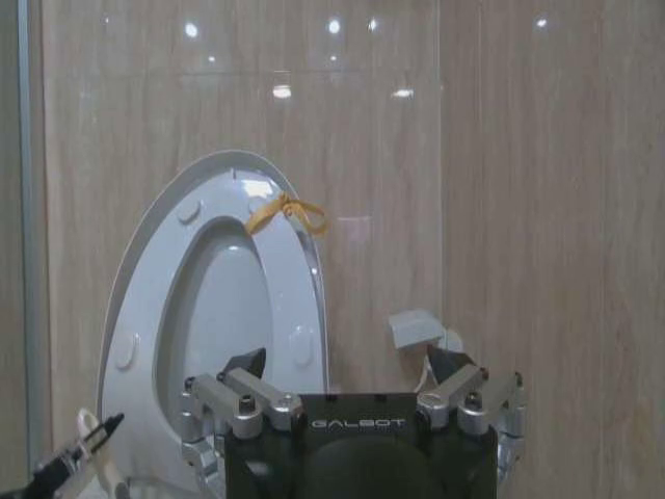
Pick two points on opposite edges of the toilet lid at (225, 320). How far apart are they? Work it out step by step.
Actual span ≈ 39.0 cm
Edges: (106, 320), (324, 320)
Apparent span = 324 - 106 = 218 px
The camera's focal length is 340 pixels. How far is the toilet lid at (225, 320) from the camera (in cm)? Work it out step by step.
Distance = focal length × actual span / apparent span = 340 × 39.0 / 218 = 60.8 cm
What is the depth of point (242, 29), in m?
0.903
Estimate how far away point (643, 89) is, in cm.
30.7
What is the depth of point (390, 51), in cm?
90.4
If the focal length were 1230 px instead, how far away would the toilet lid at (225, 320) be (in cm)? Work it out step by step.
Distance = focal length × actual span / apparent span = 1230 × 39.0 / 218 = 220.0 cm
